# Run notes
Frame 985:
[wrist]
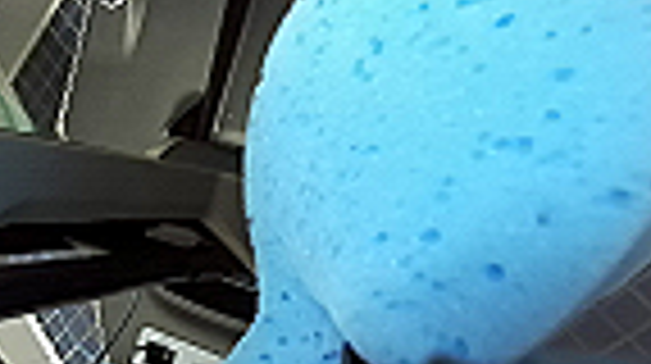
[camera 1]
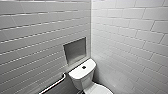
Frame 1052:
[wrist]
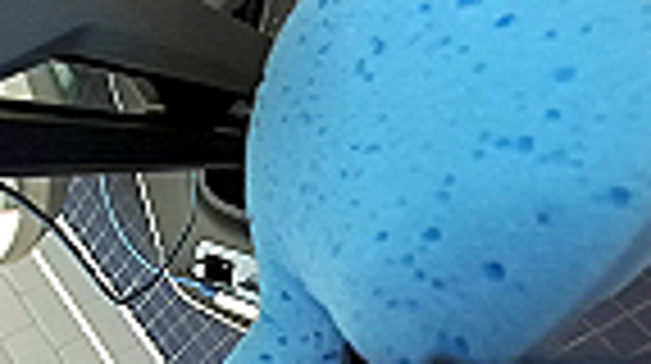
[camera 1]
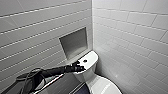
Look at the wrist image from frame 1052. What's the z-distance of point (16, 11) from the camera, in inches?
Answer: Point (16, 11) has a depth from the camera of 4.2 in.
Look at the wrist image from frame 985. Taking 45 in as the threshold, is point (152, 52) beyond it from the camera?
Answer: no
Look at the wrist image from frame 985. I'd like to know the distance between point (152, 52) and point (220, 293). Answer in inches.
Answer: Taking depth into account, point (152, 52) and point (220, 293) are 12.2 in apart.
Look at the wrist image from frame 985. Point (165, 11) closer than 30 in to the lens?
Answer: yes
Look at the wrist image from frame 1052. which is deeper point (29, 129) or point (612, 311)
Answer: Checking point (29, 129) against point (612, 311), the farther from the camera turns out to be point (612, 311).
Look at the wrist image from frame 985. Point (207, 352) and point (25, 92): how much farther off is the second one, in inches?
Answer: From the camera, point (25, 92) is more distant than point (207, 352) by 22.2 in.
